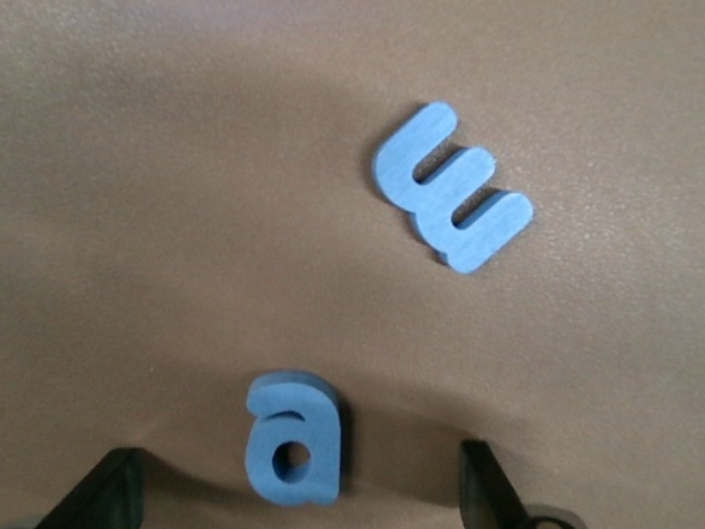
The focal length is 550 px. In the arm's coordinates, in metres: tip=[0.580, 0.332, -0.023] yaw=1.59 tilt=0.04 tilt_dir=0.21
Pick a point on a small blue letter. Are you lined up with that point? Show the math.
Small blue letter: pixel (293, 405)
Spot straight below the gripper: (299, 450)
Error right in the image ≈ 0.001 m
Error up in the image ≈ 0.027 m
Image right, in the arm's axes = (cos(yaw), sin(yaw)) = (cos(1.59), sin(1.59)) = (-0.019, 1.000)
Image up, in the arm's axes = (-sin(yaw), cos(yaw)) = (-1.000, -0.019)
Move = error right · image right + error up · image up = 0.001 · (-0.019, 1.000) + 0.027 · (-1.000, -0.019) = (-0.027, 0.000) m
Target = tip + move = (0.580, 0.332) + (-0.027, 0.000) = (0.553, 0.332) m
Distance to move = √((-0.027)² + 0.000²) = 0.027 m
Lined up (within 0.02 m)? 0.027 ≥ 0.02, so no
